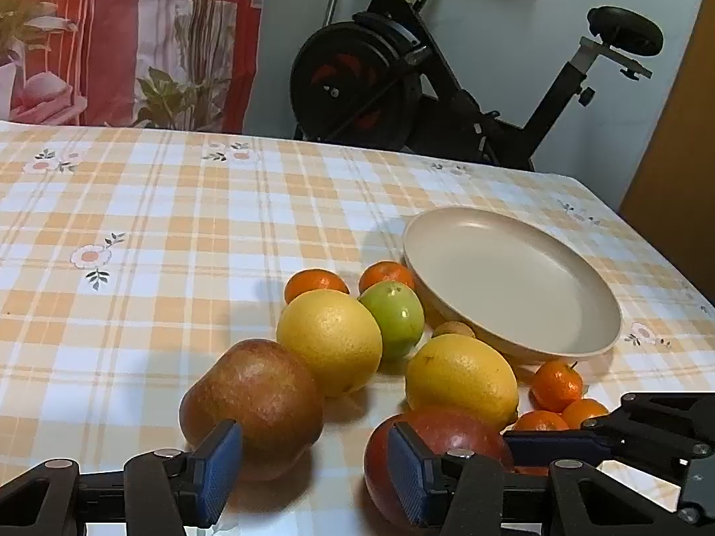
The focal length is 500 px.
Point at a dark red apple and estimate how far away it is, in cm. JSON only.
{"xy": [446, 429], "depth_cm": 18.2}
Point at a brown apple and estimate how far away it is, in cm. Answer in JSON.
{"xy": [257, 384], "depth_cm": 20.2}
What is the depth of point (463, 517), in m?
0.076
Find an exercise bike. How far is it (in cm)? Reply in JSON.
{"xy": [361, 70], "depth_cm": 134.4}
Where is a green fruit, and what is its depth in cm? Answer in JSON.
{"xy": [397, 312], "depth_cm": 28.5}
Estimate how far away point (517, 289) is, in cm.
39.0
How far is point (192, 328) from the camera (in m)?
0.299
